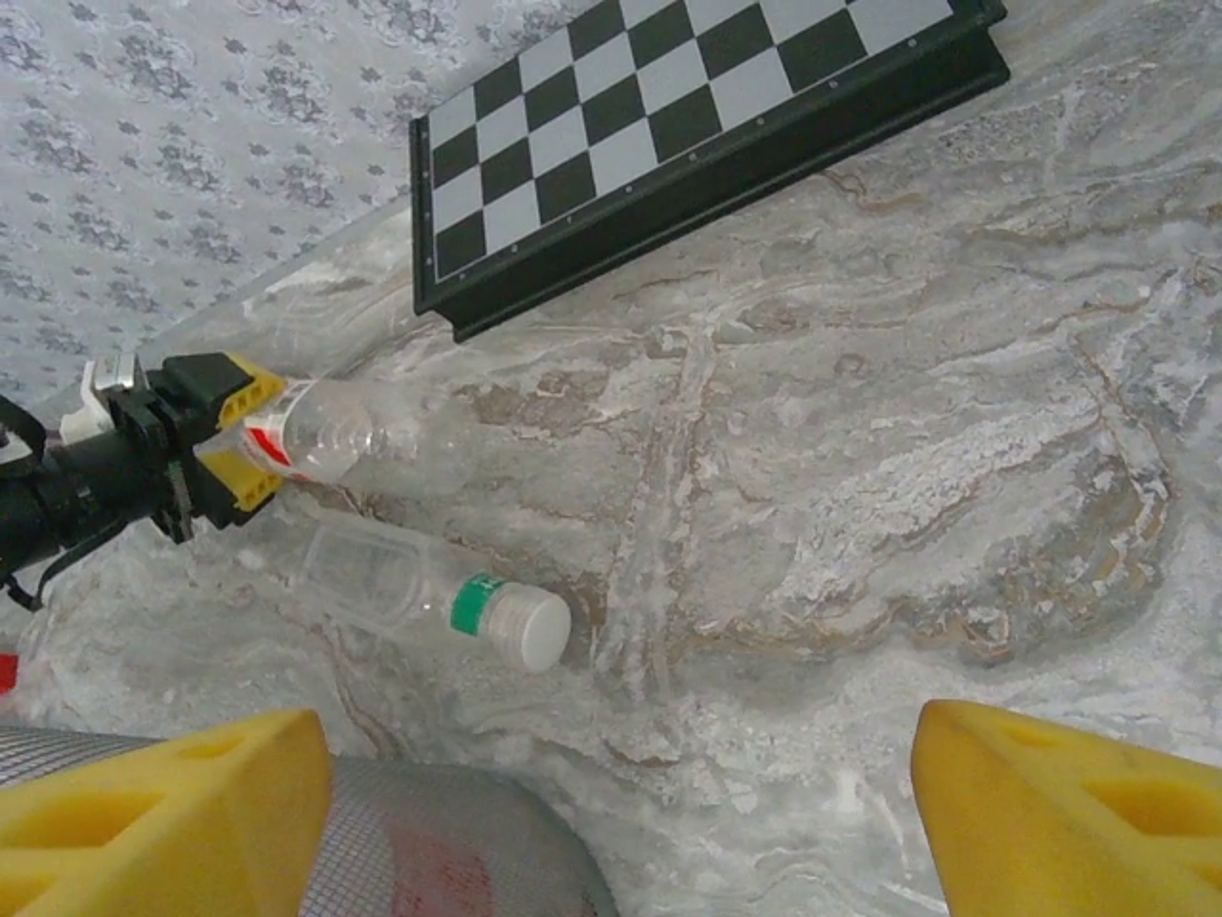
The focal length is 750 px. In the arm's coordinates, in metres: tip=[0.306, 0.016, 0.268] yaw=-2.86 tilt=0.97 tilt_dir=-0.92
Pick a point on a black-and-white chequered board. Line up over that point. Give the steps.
Black-and-white chequered board: at (642, 81)
Spot straight below the gripper: (922, 777)
Error right in the picture ≈ -0.080 m
Error up in the picture ≈ 0.385 m
Picture right, in the arm's axes = (cos(yaw), sin(yaw)) = (cos(-2.86), sin(-2.86)) = (-0.961, -0.278)
Picture up, in the arm's axes = (-sin(yaw), cos(yaw)) = (0.278, -0.961)
Move = error right × picture right + error up × picture up = -0.080 × (-0.961, -0.278) + 0.385 × (0.278, -0.961) = (0.184, -0.348) m
Target = tip + move = (0.306, 0.016) + (0.184, -0.348) = (0.490, -0.332) m
Length of the move = √(0.184² + (-0.348)²) = 0.394 m
Lined up to begin with (within 0.02 m)? 0.394 ≥ 0.02, so no
